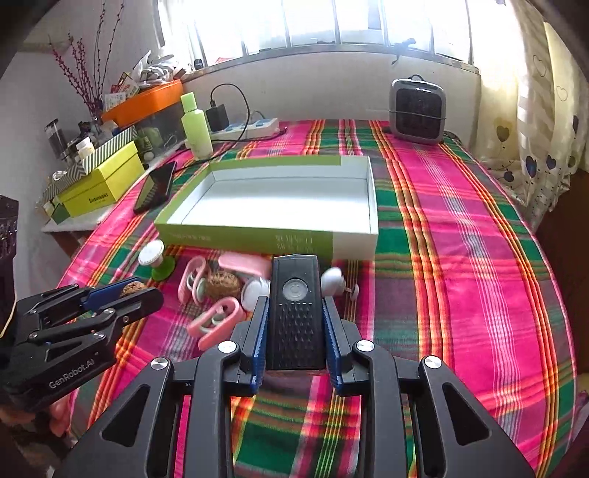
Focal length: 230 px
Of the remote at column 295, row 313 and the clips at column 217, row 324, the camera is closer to the remote.
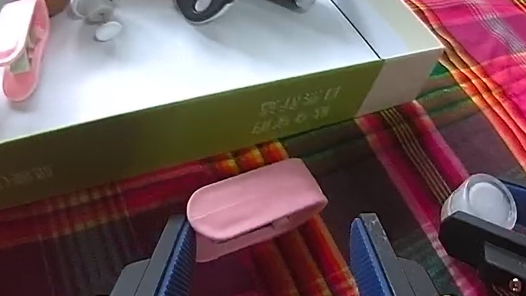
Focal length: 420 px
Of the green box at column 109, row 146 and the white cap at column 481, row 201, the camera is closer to the green box.
